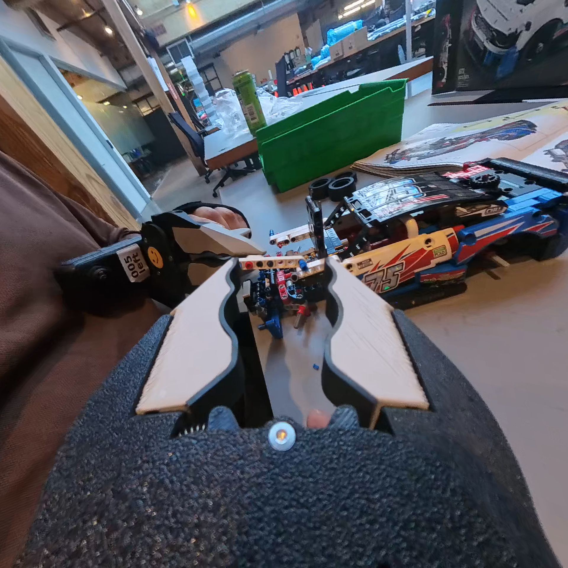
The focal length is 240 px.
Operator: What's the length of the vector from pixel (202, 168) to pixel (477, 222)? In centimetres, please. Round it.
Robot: approximately 523 centimetres
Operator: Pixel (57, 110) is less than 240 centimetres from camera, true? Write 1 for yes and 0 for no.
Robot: 0
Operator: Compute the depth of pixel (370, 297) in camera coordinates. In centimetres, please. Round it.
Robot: approximately 10 centimetres
